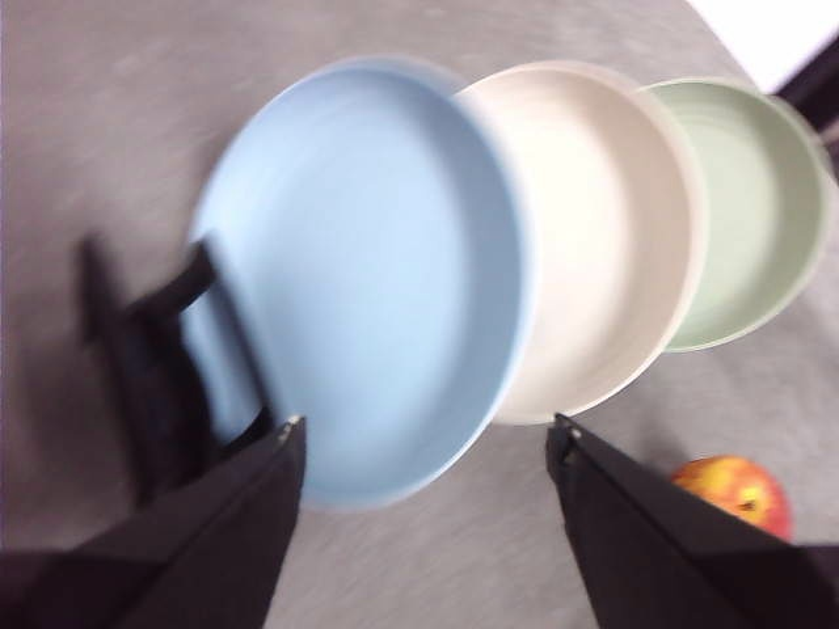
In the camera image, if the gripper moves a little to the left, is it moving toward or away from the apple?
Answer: away from
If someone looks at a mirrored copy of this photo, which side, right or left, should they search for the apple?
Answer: left
